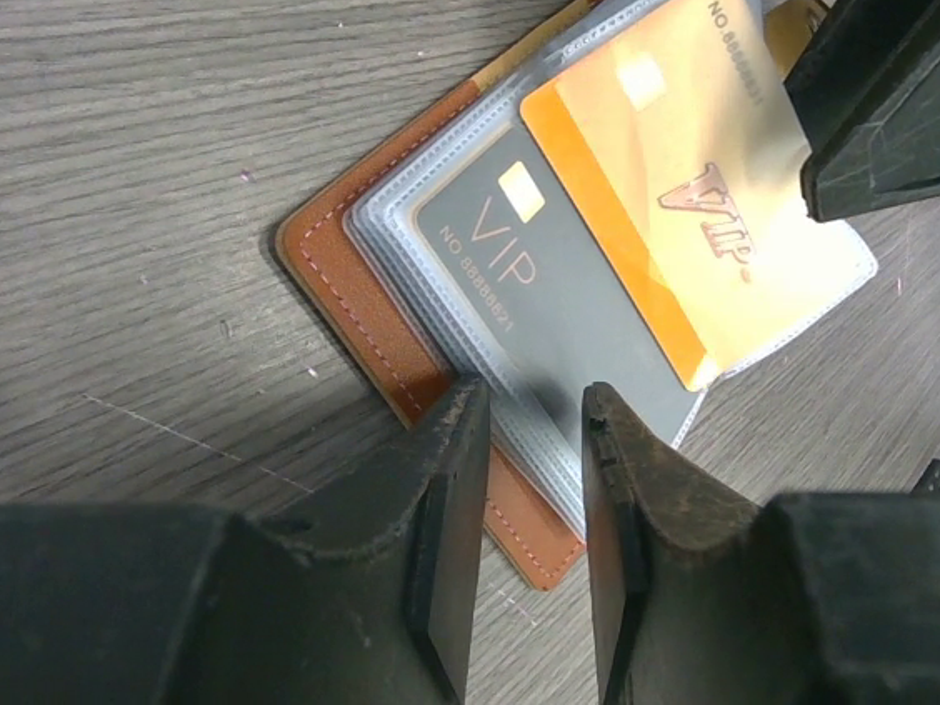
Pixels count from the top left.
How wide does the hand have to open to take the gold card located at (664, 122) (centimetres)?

5.3 centimetres

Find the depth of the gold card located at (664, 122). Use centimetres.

15.8 centimetres

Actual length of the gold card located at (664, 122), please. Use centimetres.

8.1 centimetres

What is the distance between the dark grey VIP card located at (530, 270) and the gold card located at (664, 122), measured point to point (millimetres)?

45 millimetres

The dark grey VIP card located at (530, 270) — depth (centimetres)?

15.0 centimetres

